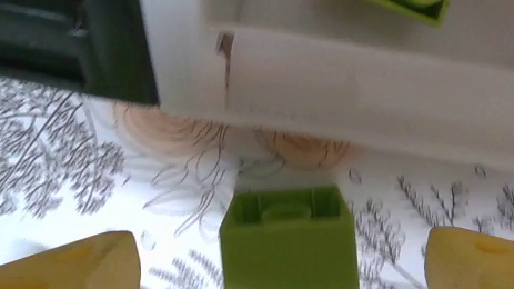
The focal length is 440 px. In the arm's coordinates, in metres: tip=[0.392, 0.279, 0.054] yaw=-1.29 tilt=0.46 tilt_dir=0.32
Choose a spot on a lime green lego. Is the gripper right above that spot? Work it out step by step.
Lime green lego: at (288, 242)
Where the gripper would land: (283, 239)
Offset right in the picture ~ 0.002 m
Offset up in the picture ~ -0.001 m
Picture right, in the arm's axes = (cos(yaw), sin(yaw)) = (cos(-1.29), sin(-1.29)) = (0.277, -0.961)
Picture up, in the arm's axes = (-sin(yaw), cos(yaw)) = (0.961, 0.277)
Move = offset right * picture right + offset up * picture up = 0.002 * (0.277, -0.961) + (-0.001) * (0.961, 0.277) = (0.000, -0.002) m
Goal = tip + move = (0.392, 0.279) + (0.000, -0.002) = (0.392, 0.277) m
Distance to move = sqrt(0.000**2 + (-0.002)**2) = 0.002 m
Lined up (within 0.02 m)? 0.002 < 0.02, so yes
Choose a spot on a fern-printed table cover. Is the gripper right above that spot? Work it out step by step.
Fern-printed table cover: at (31, 168)
Where the gripper would land: (283, 239)
Offset right in the picture ~ -0.076 m
Offset up in the picture ~ 0.013 m
Picture right, in the arm's axes = (cos(yaw), sin(yaw)) = (cos(-1.29), sin(-1.29)) = (0.277, -0.961)
Picture up, in the arm's axes = (-sin(yaw), cos(yaw)) = (0.961, 0.277)
Move = offset right * picture right + offset up * picture up = -0.076 * (0.277, -0.961) + 0.013 * (0.961, 0.277) = (-0.009, 0.077) m
Goal = tip + move = (0.392, 0.279) + (-0.009, 0.077) = (0.383, 0.356) m
Distance to move = sqrt((-0.009)**2 + 0.077**2) = 0.078 m
Lined up (within 0.02 m)? 0.078 >= 0.02, so no
